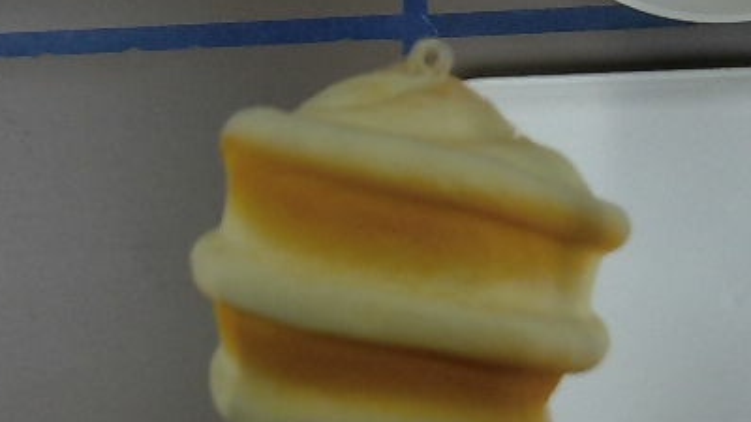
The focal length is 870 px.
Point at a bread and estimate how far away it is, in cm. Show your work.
Location: (406, 287)
Opposite edges: (190, 258), (606, 349)
Span in the image = √((606 − 190)² + (349 − 258)²) = 426 px
Actual span ≈ 6.1 cm
Depth = focal length × actual span ÷ span in the image = 870 × 6.1 ÷ 426 = 12.5 cm
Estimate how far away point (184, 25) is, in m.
0.355
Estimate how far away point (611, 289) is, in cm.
39.4
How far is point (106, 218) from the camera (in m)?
0.381
